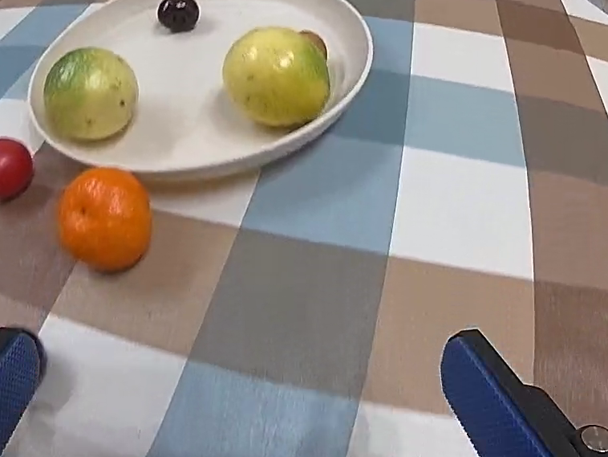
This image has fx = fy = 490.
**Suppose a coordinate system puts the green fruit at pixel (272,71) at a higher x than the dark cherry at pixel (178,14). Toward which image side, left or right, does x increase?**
Right.

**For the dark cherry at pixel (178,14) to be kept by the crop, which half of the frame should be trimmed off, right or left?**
Right.

